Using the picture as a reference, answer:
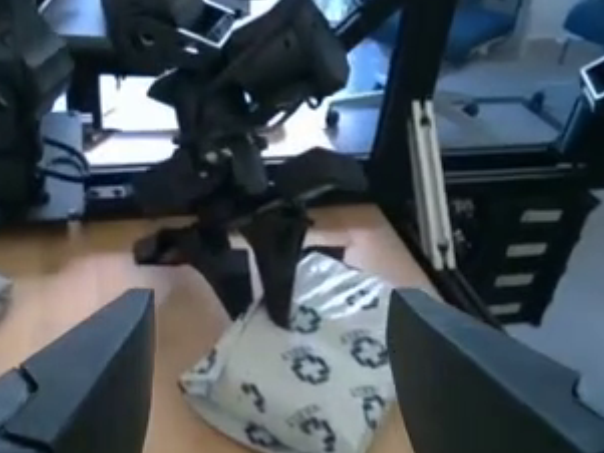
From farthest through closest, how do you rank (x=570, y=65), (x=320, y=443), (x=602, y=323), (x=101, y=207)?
(x=570, y=65) > (x=602, y=323) > (x=101, y=207) > (x=320, y=443)

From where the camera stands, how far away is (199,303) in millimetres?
525

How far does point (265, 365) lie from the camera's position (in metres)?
0.430

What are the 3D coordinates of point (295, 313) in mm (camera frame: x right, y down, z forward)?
(-6, 61, 464)

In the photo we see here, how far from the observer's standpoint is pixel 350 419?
41.4 cm

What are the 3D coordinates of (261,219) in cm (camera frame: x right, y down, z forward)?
(-2.9, -0.5, 45.4)

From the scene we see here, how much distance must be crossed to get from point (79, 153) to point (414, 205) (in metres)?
0.333

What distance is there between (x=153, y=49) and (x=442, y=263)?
0.316 meters

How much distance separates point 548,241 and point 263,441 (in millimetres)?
468

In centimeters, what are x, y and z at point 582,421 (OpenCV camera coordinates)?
(2.6, 1.8, 6.6)

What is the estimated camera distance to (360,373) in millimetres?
442

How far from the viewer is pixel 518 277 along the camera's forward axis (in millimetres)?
780

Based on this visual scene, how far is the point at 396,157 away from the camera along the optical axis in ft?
2.102

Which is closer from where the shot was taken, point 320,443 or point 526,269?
point 320,443

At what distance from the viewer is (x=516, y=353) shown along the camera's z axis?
0.269 feet

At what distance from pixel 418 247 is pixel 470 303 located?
76mm

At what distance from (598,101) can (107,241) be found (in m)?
0.504

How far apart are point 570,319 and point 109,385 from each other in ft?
6.573

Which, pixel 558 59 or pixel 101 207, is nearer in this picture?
pixel 101 207

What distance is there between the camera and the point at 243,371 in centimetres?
42.4

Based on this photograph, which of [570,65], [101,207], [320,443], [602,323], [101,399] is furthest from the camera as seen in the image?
[570,65]

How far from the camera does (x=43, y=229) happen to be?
0.567 metres
